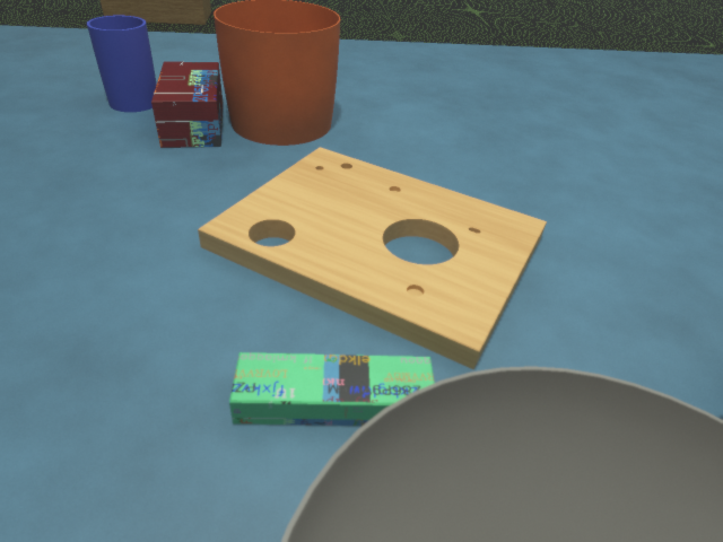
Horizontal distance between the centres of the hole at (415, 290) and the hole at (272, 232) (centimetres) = 9.6
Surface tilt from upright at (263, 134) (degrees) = 6
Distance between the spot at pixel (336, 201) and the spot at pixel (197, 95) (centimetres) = 15.5
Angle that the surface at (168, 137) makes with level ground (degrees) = 90
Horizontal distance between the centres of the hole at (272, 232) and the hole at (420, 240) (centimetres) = 9.1
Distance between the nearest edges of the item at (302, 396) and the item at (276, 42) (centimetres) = 23.9
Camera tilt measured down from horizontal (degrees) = 40
